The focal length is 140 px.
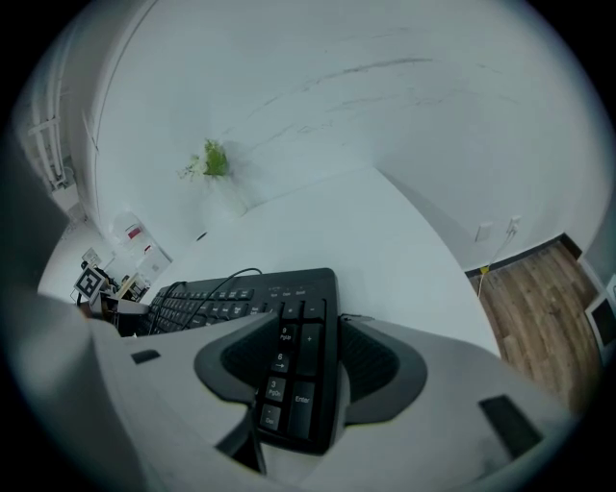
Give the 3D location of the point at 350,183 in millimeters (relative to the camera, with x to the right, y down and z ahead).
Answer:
(117, -164, 372)

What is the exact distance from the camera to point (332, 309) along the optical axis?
114mm

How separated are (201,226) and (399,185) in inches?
39.44

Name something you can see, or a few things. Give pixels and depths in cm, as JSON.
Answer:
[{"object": "keyboard", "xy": [241, 289], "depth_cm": 14.0}]

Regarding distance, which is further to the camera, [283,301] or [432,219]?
[432,219]

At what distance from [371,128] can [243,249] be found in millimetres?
500

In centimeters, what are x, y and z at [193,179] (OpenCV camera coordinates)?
(-54.7, -30.6, 55.7)

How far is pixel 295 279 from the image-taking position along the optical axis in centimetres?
13.9

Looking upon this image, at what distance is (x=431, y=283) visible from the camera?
109 mm

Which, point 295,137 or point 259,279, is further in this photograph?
point 295,137

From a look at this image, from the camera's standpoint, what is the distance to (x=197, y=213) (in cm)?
68.8

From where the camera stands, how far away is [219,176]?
1.542ft

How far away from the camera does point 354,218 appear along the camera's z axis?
0.784 ft

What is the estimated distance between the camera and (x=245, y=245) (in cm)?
33.0

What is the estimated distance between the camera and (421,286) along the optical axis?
0.369 ft

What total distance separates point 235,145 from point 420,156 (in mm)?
648

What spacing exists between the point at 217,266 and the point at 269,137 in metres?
0.435

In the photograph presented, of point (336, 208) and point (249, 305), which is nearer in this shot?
point (249, 305)
